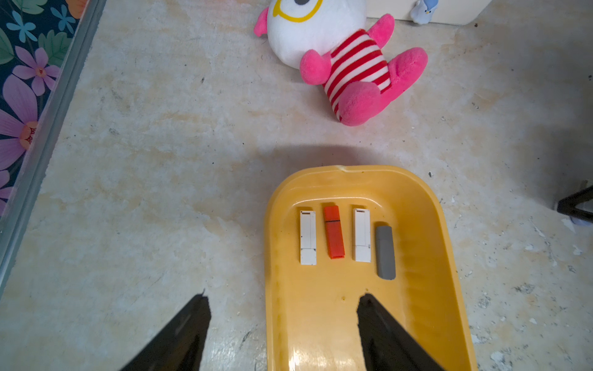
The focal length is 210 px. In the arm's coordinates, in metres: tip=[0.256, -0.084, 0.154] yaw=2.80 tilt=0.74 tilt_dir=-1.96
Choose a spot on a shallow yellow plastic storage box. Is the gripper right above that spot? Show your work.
Shallow yellow plastic storage box: pixel (313, 295)
Where the gripper would land: (282, 271)
Offset right in the image ≈ 0.034 m
Offset up in the image ≈ -0.023 m
Image right, in the arm's axes = (cos(yaw), sin(yaw)) = (cos(2.80), sin(2.80)) = (-0.942, 0.335)
Image up, in the arm's axes = (-sin(yaw), cos(yaw)) = (-0.335, -0.942)
Move = offset right · image right + offset up · image up = 0.034 · (-0.942, 0.335) + (-0.023) · (-0.335, -0.942) = (-0.024, 0.033) m
New position = tip + move = (0.256, -0.084) + (-0.024, 0.033) = (0.232, -0.051) m
Distance to move = √((-0.024)² + 0.033²) = 0.041 m
Lined up (within 0.02 m)? 0.041 ≥ 0.02, so no
